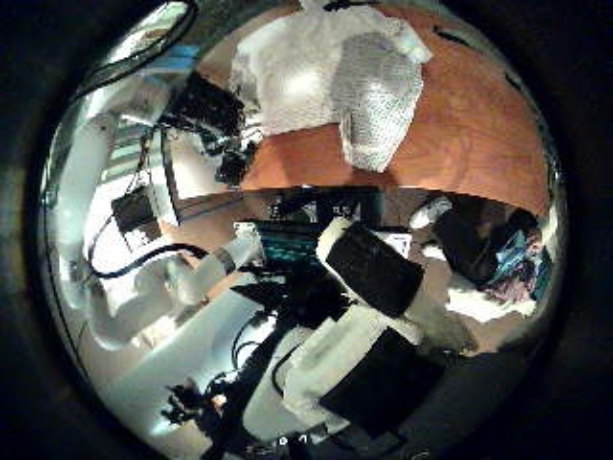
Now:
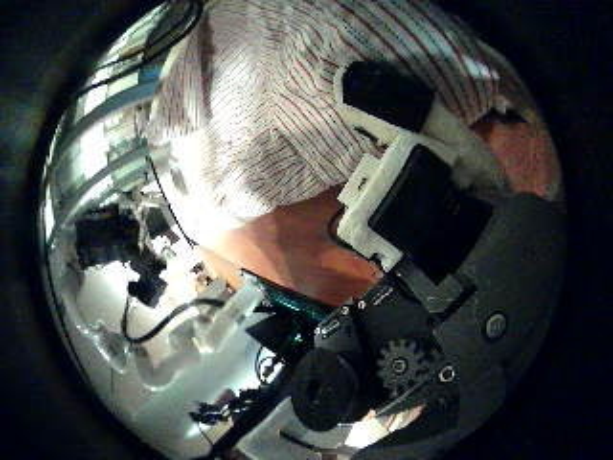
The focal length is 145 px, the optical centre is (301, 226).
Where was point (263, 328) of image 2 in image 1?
[251, 289]
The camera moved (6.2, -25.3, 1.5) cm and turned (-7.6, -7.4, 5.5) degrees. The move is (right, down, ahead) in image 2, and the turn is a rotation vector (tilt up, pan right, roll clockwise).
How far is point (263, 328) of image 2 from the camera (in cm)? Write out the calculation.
In image 1: (251, 289)
Lens distortion: too large to triangulate
Depth by eye: about 51.6 cm
